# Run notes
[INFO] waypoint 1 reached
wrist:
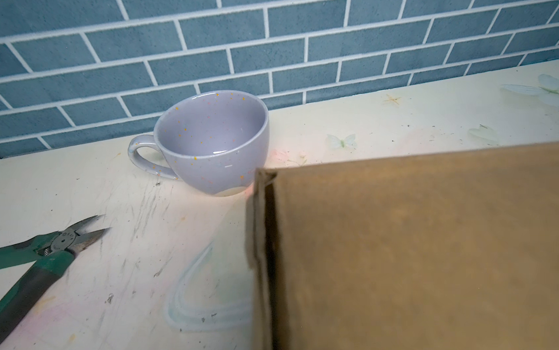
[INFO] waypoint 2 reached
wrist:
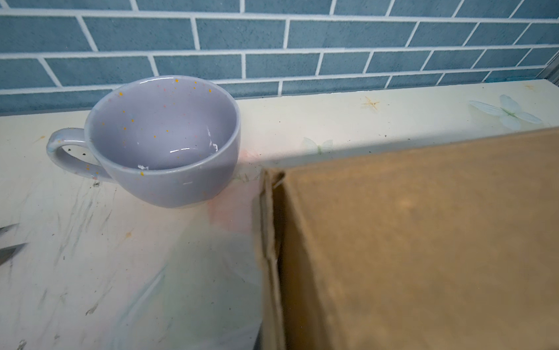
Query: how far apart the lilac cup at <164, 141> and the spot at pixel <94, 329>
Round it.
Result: 7 inches.
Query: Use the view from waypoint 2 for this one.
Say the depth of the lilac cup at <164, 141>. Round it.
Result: 10 inches.
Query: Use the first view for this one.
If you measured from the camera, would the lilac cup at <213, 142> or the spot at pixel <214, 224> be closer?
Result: The spot at pixel <214, 224>.
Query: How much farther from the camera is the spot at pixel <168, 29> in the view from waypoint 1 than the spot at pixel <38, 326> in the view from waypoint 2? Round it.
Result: 7 inches.
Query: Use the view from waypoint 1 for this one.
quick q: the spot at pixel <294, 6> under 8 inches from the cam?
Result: Nope.
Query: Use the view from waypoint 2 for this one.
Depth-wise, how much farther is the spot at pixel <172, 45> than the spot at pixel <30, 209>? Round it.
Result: 4 inches.
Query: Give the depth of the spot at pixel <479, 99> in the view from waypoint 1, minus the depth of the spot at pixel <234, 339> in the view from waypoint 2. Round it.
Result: 9 inches.
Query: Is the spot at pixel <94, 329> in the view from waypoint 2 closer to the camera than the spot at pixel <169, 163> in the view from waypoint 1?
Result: Yep.
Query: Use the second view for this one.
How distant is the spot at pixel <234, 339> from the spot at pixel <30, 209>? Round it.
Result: 9 inches.
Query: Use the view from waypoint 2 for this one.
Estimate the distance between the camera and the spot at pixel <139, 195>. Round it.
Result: 7 inches.
